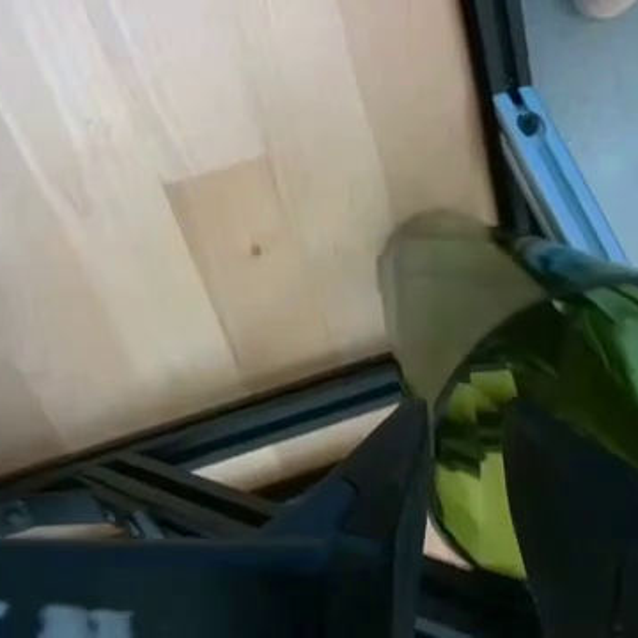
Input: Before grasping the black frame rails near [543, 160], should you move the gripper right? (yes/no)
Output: yes
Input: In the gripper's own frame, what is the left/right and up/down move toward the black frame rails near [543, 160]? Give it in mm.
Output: Move 52 millimetres to the right and 37 millimetres up.
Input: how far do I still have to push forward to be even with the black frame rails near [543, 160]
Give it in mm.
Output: 170 millimetres in the pointing direction.
